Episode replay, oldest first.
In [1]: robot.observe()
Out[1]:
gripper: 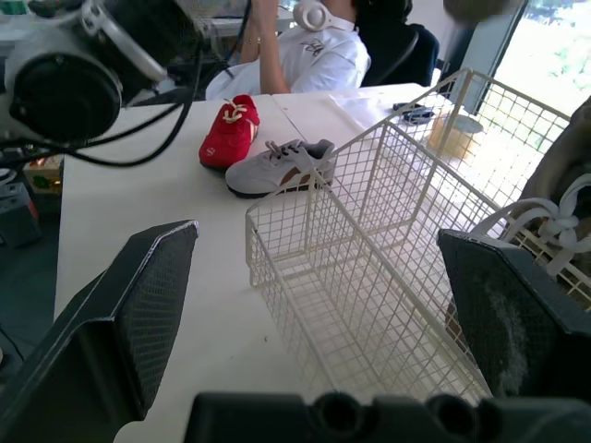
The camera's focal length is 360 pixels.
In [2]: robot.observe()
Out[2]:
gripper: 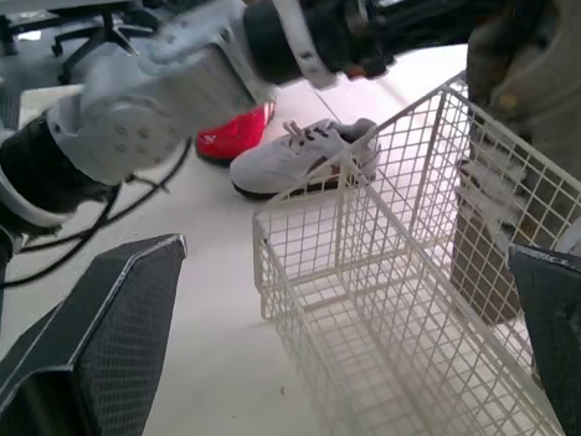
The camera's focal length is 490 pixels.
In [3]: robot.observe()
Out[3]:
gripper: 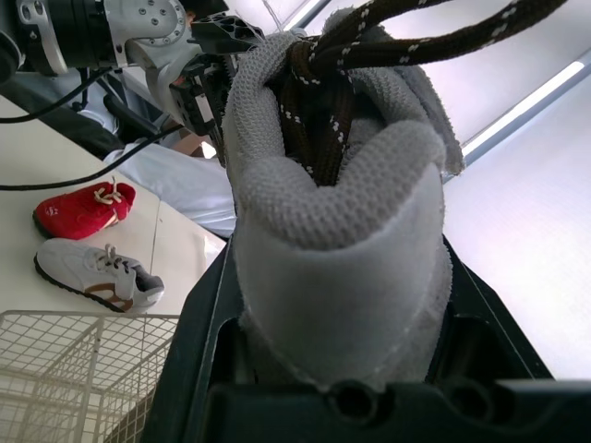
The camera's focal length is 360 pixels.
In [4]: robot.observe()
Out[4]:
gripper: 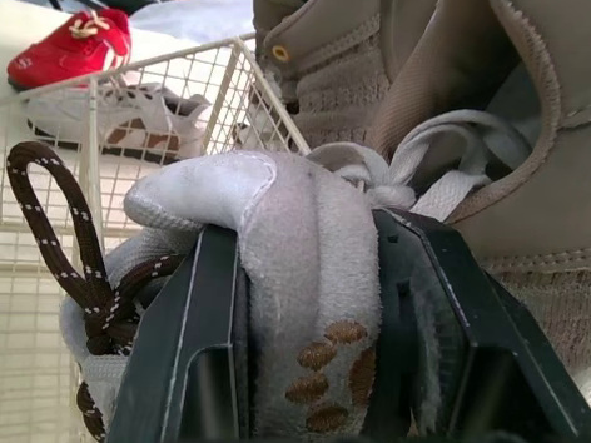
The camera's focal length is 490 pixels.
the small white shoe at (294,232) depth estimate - 3 inches
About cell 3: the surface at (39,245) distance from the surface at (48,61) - 12 inches
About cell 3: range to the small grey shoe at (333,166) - 3 inches
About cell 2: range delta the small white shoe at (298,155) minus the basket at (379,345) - 5 inches
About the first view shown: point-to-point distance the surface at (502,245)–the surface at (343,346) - 12 inches
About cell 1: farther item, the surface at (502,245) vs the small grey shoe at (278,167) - The small grey shoe at (278,167)
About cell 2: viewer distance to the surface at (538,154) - 10 inches
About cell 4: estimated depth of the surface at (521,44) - 3 inches
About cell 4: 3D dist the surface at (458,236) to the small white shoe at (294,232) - 1 inch
